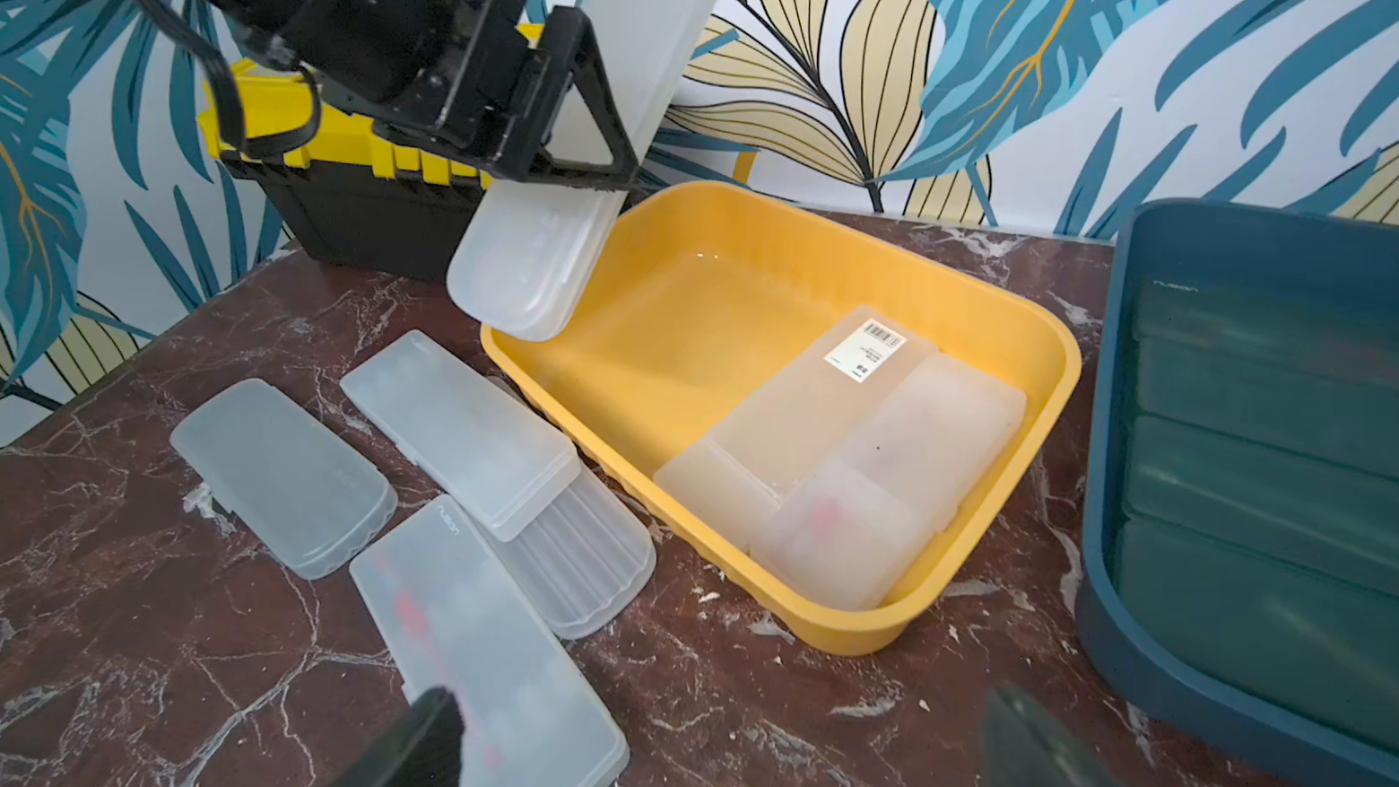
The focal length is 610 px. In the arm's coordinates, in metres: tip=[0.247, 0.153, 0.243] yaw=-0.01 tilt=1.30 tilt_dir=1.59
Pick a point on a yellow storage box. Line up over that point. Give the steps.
Yellow storage box: pixel (847, 634)
Spot straight below the gripper: below the image
Error right in the image ≈ 0.040 m
Error up in the image ≈ 0.088 m
Image right, in the arm's axes = (cos(yaw), sin(yaw)) = (cos(-0.01), sin(-0.01)) = (1.000, -0.010)
Image up, in the arm's axes = (-sin(yaw), cos(yaw)) = (0.010, 1.000)
Move = error right × image right + error up × image up = 0.040 × (1.000, -0.010) + 0.088 × (0.010, 1.000) = (0.041, 0.088) m
New position = tip + move = (0.247, 0.153) + (0.041, 0.088) = (0.288, 0.241) m
Distance to move = √(0.041² + 0.088²) = 0.097 m
Already lined up (within 0.02 m)? 0.097 ≥ 0.02, so no
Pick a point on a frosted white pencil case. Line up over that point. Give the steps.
Frosted white pencil case: pixel (525, 266)
Spot straight below the gripper: below the image
Error right in the image ≈ -0.113 m
Error up in the image ≈ 0.241 m
Image right, in the arm's axes = (cos(yaw), sin(yaw)) = (cos(-0.01), sin(-0.01)) = (1.000, -0.010)
Image up, in the arm's axes = (-sin(yaw), cos(yaw)) = (0.010, 1.000)
Move = error right × image right + error up × image up = -0.113 × (1.000, -0.010) + 0.241 × (0.010, 1.000) = (-0.111, 0.242) m
New position = tip + move = (0.247, 0.153) + (-0.111, 0.242) = (0.136, 0.395) m
Distance to move = √((-0.111)² + 0.242²) = 0.266 m
Already lined up (within 0.02 m)? 0.266 ≥ 0.02, so no
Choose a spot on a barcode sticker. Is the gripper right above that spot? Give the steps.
Barcode sticker: pixel (865, 352)
Spot straight below the gripper: below the image
Error right in the image ≈ 0.085 m
Error up in the image ≈ 0.291 m
Image right, in the arm's axes = (cos(yaw), sin(yaw)) = (cos(-0.01), sin(-0.01)) = (1.000, -0.010)
Image up, in the arm's axes = (-sin(yaw), cos(yaw)) = (0.010, 1.000)
Move = error right × image right + error up × image up = 0.085 × (1.000, -0.010) + 0.291 × (0.010, 1.000) = (0.088, 0.290) m
New position = tip + move = (0.247, 0.153) + (0.088, 0.290) = (0.335, 0.443) m
Distance to move = √(0.088² + 0.290²) = 0.303 m
Lined up (within 0.02 m)? 0.303 ≥ 0.02, so no
